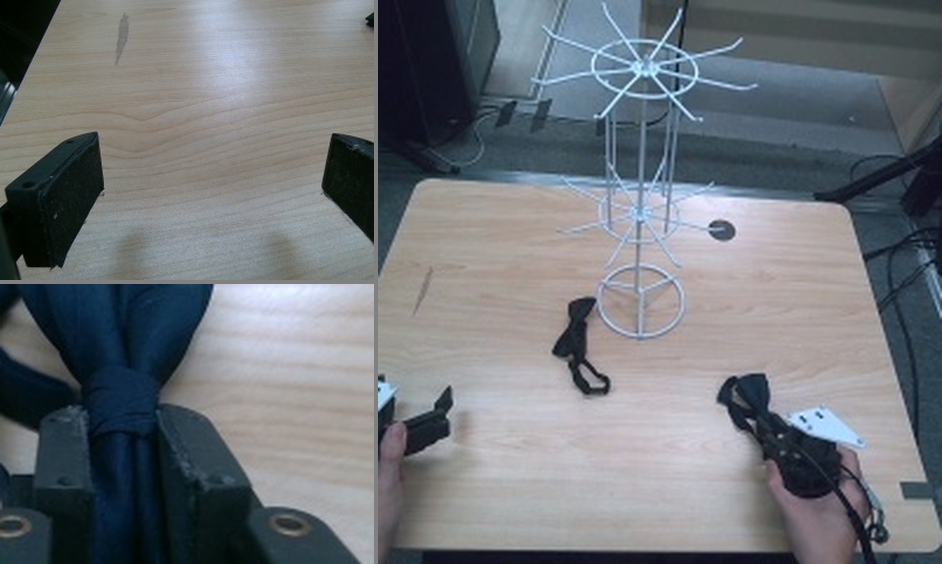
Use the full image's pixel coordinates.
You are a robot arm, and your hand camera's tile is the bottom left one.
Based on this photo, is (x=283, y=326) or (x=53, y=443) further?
(x=283, y=326)

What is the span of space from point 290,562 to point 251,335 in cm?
9.1

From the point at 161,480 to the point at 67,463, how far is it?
2.1 centimetres

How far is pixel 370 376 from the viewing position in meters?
0.14

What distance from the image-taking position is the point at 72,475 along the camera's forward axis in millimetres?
75

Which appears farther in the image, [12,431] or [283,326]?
[283,326]

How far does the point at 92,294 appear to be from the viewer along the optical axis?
114 millimetres

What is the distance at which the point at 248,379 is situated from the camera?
139mm

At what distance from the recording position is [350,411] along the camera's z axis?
0.450 ft

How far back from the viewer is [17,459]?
109mm

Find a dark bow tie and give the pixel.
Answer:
(117, 287)

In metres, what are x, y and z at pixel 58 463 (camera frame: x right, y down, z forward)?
(-0.020, 0.006, 0.077)

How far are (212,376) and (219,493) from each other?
0.07 m

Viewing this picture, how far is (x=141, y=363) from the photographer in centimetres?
10.9

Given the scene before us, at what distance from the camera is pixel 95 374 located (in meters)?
0.11

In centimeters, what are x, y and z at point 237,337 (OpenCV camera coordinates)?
(1.3, -2.4, 14.6)

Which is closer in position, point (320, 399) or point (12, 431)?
point (12, 431)

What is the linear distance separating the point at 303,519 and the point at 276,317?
0.289 feet
